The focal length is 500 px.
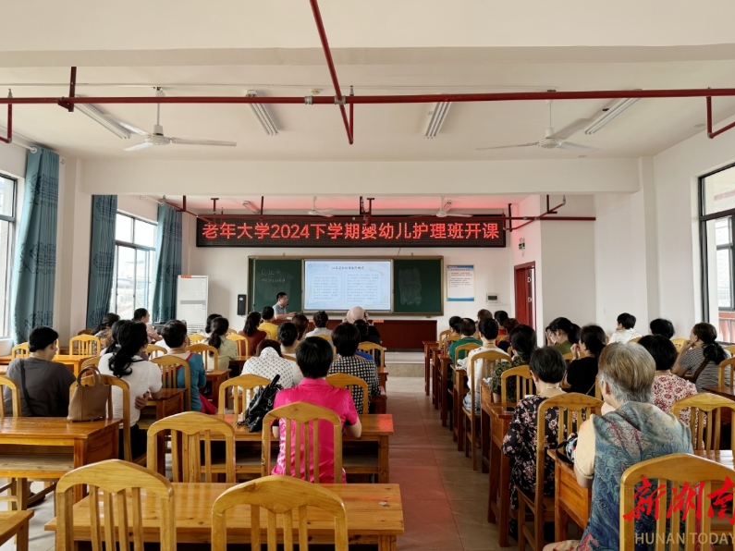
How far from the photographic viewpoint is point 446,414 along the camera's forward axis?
204 inches

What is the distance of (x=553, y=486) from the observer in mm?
2422

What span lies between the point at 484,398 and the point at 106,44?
3.38 metres

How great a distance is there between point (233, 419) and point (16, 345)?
4.63 meters

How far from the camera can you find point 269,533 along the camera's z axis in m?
1.21

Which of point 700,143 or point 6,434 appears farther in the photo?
point 700,143

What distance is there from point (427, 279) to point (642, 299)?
471cm

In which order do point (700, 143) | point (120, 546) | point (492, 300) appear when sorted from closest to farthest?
point (120, 546) < point (700, 143) < point (492, 300)

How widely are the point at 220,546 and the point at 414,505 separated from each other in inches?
87.1

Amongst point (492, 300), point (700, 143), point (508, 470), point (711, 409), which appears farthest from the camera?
point (492, 300)

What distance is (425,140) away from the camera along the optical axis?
6.07 metres

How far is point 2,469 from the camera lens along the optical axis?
8.47ft

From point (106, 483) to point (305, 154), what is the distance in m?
5.82

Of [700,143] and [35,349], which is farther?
[700,143]

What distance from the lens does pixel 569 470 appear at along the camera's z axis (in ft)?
6.15

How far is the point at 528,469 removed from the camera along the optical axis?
2.49 metres

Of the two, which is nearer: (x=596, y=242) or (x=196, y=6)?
(x=196, y=6)

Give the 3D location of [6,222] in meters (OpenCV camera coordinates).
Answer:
(-4.43, -0.65, 6.08)

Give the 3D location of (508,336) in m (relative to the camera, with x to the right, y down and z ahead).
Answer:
(1.61, 0.69, 5.70)

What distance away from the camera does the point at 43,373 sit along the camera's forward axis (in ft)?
9.86

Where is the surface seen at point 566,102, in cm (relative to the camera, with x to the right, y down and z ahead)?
(194, -169, 485)

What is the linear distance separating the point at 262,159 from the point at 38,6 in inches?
153

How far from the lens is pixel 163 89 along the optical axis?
454 cm
